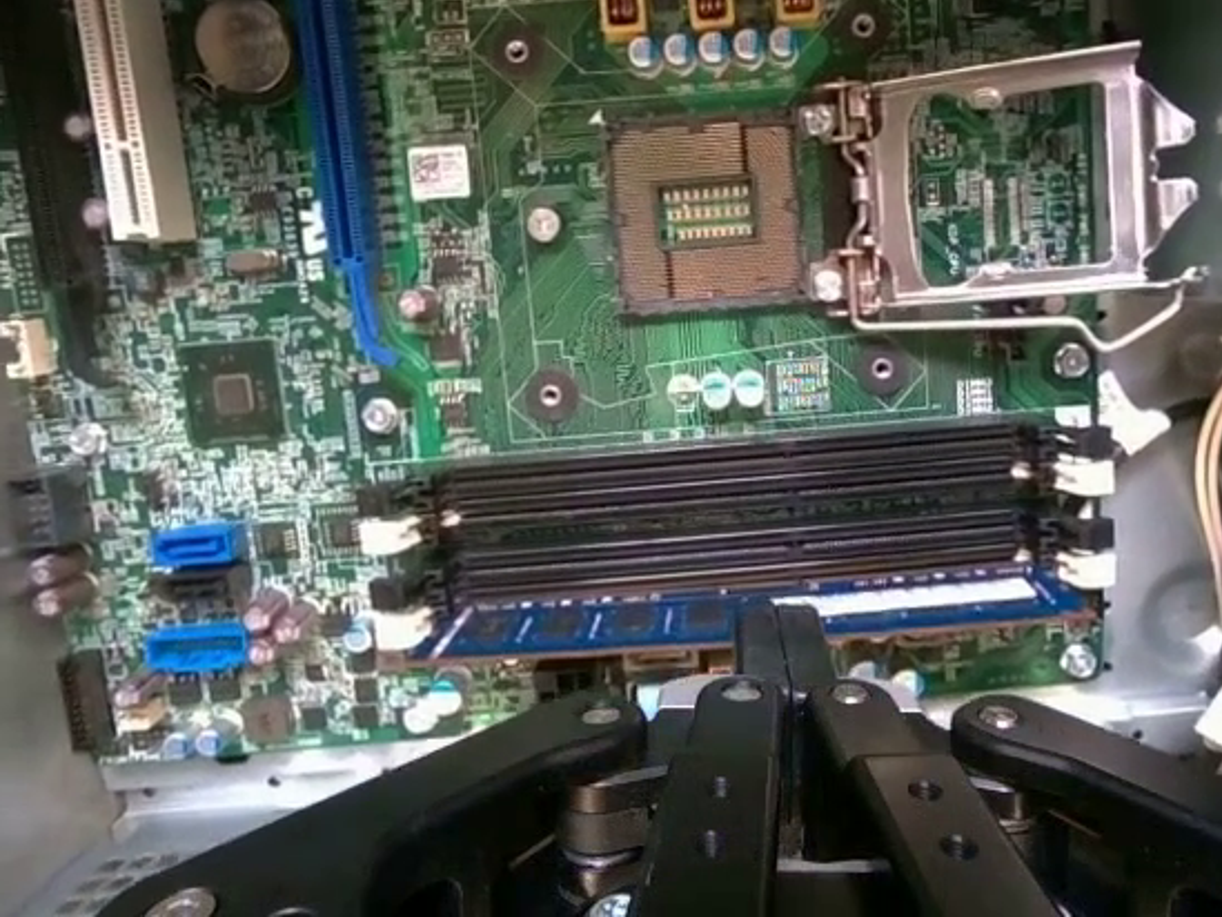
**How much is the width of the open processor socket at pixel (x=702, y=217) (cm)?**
4.0 cm

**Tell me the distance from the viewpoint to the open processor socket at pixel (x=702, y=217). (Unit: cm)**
19.4 cm

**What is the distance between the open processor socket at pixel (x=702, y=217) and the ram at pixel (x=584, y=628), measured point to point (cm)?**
9.2 cm

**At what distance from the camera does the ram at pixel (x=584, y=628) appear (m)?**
0.185 m

